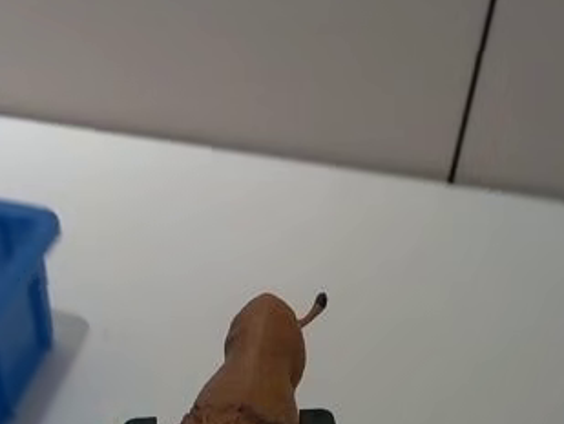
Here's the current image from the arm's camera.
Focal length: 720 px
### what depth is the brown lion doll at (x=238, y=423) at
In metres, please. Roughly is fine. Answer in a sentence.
The depth is 0.16 m.

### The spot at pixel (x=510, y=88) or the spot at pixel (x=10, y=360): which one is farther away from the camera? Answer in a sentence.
The spot at pixel (x=510, y=88) sits farther back.

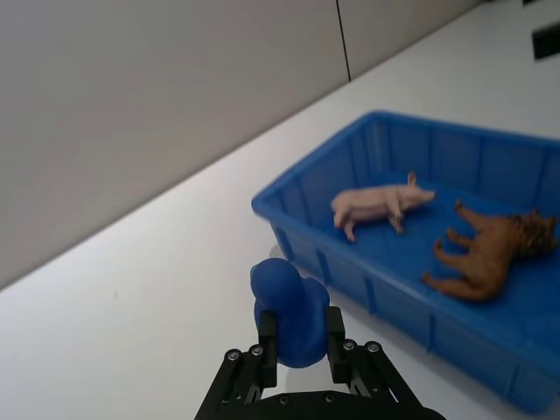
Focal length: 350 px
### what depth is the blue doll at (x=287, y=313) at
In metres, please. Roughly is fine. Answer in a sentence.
The depth is 0.17 m.

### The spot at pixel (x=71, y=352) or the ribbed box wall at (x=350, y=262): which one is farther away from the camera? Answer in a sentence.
The spot at pixel (x=71, y=352) sits farther back.

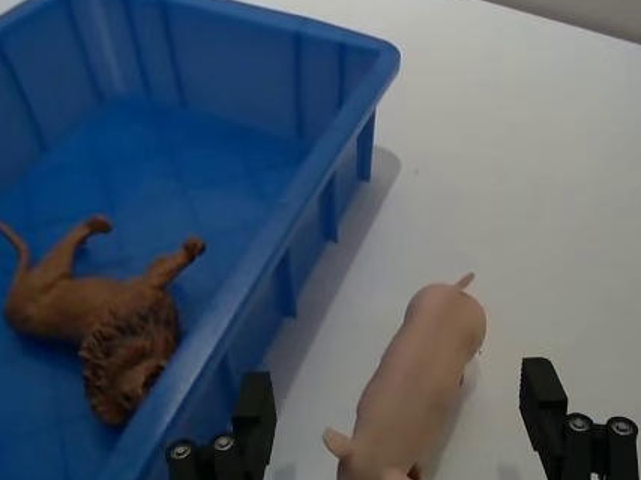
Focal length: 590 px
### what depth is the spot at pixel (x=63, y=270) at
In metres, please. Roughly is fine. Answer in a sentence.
The depth is 0.25 m.

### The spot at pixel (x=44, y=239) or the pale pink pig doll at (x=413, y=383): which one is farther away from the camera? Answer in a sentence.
The spot at pixel (x=44, y=239) sits farther back.

